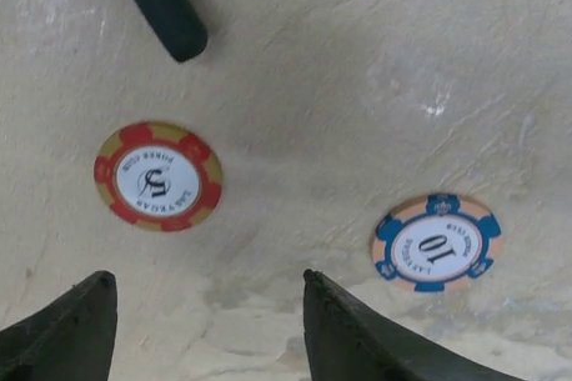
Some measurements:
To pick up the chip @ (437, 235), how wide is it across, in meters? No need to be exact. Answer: 0.04 meters
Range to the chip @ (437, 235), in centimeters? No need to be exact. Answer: 17 centimeters
